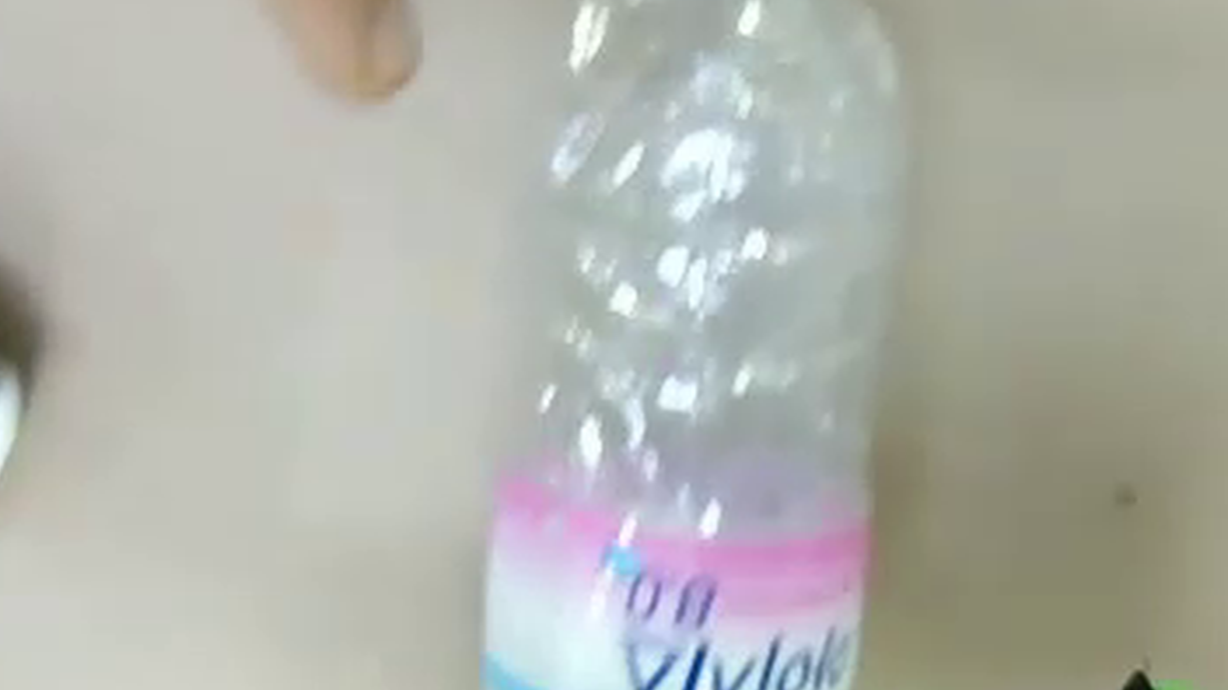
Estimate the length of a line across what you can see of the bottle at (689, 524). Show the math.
Physical size ~ 5.1 cm
Opposite edges: (495, 507), (868, 541)
Size in the image = sqrt((868 - 495)**2 + (541 - 507)**2) = 375 px
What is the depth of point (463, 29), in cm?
20.0
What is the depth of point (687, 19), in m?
0.154
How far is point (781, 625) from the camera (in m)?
0.160
